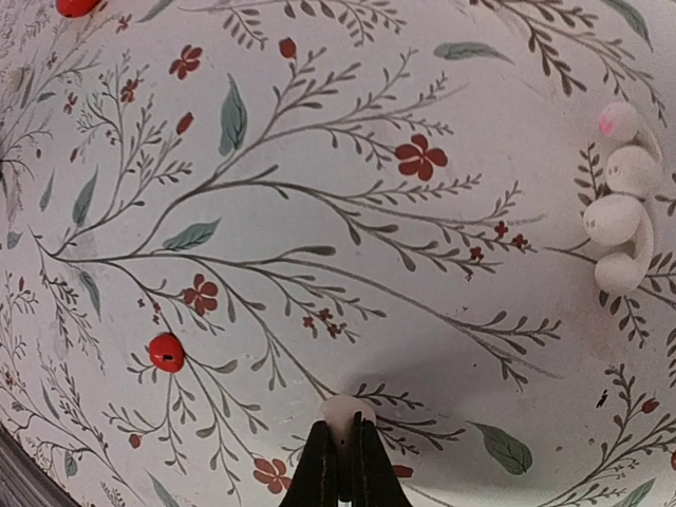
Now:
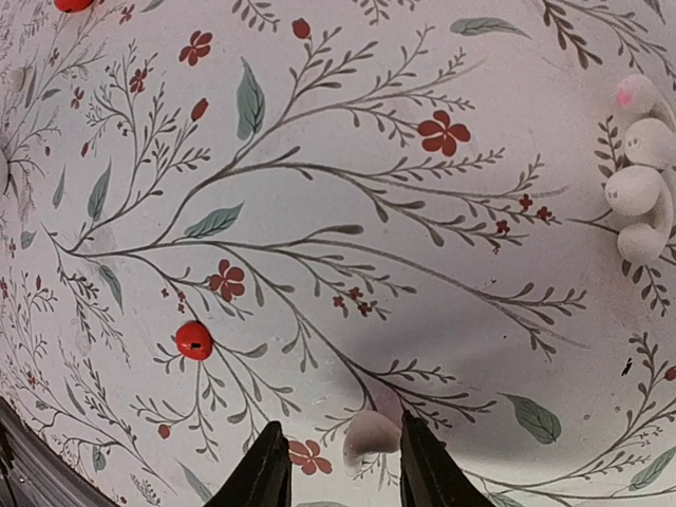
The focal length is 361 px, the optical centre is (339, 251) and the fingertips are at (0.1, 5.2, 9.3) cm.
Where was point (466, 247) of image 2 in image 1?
[438, 273]
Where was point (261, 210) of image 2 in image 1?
[237, 227]
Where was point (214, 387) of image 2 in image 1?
[185, 400]
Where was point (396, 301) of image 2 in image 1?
[365, 325]
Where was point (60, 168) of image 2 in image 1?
[49, 172]
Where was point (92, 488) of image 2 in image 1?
[63, 493]
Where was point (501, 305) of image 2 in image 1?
[472, 333]
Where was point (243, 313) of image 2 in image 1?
[215, 328]
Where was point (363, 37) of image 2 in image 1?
[347, 58]
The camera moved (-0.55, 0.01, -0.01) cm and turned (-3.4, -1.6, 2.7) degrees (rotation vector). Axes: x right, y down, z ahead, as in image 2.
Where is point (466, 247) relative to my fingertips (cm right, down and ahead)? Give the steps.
Match in image 1: (438, 273)
Lens distortion: too large to triangulate
Depth ≈ 9.9 cm
Right of the camera ≈ 3.7 cm
Down from the camera ≈ -0.1 cm
Offset = (right, down, depth) - fingertips = (3.7, -0.1, 9.9) - (0.1, 5.2, 9.3) = (3.6, -5.3, 0.6) cm
Would the fingertips close on that exact spot? no
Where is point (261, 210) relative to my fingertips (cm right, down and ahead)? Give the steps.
Match in image 1: (237, 227)
Lens distortion: too large to triangulate
Depth ≈ 11.9 cm
Right of the camera = (x - centre x) · depth / focal length = (261 - 339) · 11.9 / 361 = -2.6 cm
Down from the camera = (y - centre y) · depth / focal length = (210 - 251) · 11.9 / 361 = -1.4 cm
Offset = (right, down, depth) - fingertips = (-2.6, -1.4, 11.9) - (0.1, 5.2, 9.3) = (-2.7, -6.6, 2.6) cm
Would the fingertips close on that exact spot? no
